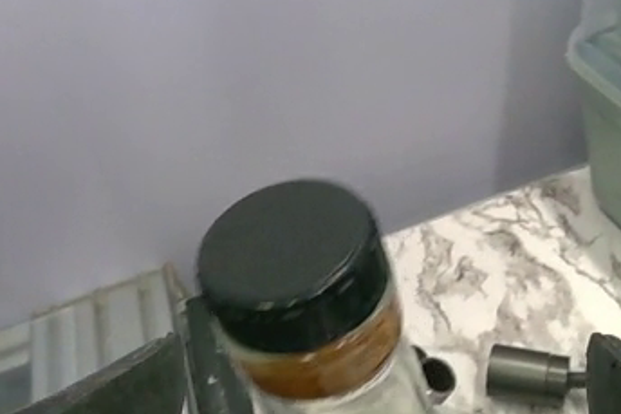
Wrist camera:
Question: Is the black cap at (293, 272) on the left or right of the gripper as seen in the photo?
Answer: left

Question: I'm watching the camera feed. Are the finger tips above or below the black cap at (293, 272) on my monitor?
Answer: below

